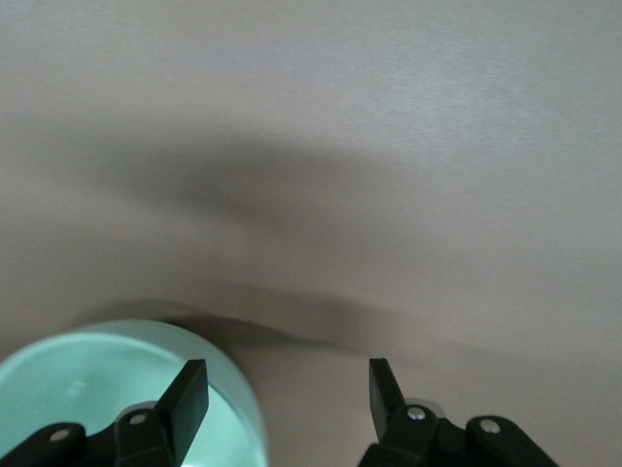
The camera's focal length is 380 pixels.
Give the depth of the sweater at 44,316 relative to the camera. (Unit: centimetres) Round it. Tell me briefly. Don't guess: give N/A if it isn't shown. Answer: N/A
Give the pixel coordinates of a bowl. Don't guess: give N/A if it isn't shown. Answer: 108,384
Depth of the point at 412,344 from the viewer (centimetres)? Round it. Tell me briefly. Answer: Maybe 19 centimetres.
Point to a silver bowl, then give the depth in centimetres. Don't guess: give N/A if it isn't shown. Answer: N/A
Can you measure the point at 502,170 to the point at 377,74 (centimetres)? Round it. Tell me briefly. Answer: Just about 7 centimetres.
